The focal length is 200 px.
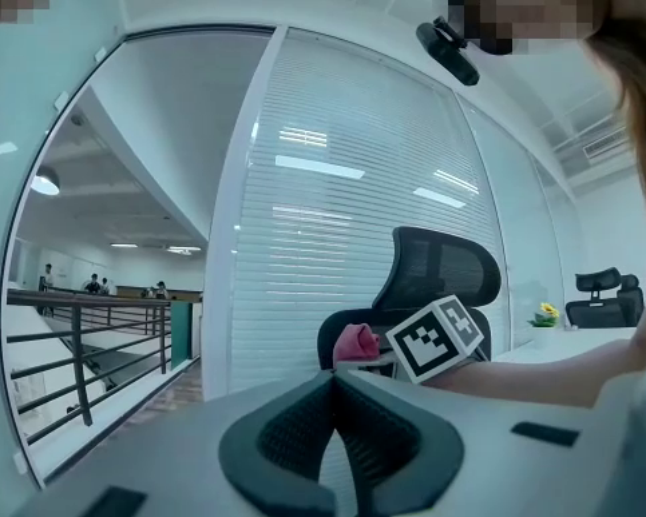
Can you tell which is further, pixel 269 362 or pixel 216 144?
pixel 216 144

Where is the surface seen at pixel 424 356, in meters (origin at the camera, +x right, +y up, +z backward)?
(0.109, -0.105, -0.189)

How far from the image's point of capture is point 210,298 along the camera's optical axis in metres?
0.397

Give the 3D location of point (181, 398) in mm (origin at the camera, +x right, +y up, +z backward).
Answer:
(-1504, -1465, -1598)

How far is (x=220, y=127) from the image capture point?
2273 mm

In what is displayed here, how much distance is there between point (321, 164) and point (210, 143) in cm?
275.8

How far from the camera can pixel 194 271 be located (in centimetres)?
395.1

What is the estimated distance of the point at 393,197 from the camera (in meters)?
0.628

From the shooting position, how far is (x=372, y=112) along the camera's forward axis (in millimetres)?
710

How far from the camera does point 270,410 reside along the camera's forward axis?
0.061 metres

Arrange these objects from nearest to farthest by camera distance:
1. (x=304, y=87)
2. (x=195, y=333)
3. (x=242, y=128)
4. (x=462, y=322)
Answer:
1. (x=462, y=322)
2. (x=242, y=128)
3. (x=304, y=87)
4. (x=195, y=333)

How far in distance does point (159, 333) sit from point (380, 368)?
9.997 feet

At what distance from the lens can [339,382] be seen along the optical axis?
9.2 centimetres

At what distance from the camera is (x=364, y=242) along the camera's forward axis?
55.7cm

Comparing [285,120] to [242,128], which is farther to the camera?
[285,120]

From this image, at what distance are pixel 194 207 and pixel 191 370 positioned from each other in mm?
2413

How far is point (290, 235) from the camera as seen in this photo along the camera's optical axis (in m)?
0.501

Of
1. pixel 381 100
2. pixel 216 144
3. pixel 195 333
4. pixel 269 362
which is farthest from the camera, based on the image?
pixel 195 333

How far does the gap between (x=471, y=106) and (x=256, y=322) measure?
1.809 meters

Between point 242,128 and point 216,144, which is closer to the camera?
point 242,128

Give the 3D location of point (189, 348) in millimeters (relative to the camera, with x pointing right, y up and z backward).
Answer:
(-2153, -1423, -2730)

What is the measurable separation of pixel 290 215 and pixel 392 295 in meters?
0.323

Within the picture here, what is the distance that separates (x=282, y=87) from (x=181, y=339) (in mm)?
3313
